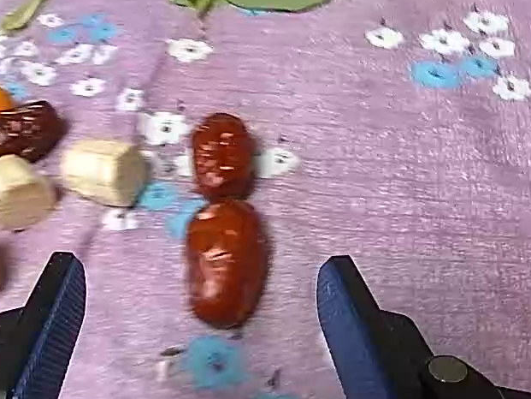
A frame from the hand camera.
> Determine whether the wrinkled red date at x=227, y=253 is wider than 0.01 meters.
yes
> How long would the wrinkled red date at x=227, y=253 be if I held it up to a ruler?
0.048 meters
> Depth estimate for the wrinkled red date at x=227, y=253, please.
0.181 meters
